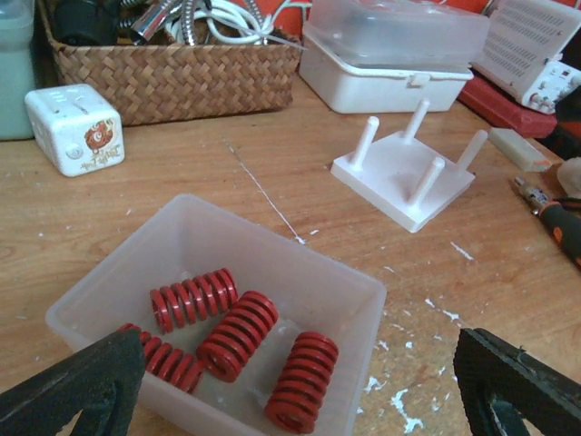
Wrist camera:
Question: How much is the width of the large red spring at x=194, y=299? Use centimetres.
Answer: 2.7 cm

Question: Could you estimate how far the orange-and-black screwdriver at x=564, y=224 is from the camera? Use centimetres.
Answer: 40.5 cm

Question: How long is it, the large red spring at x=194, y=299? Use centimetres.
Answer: 5.2 cm

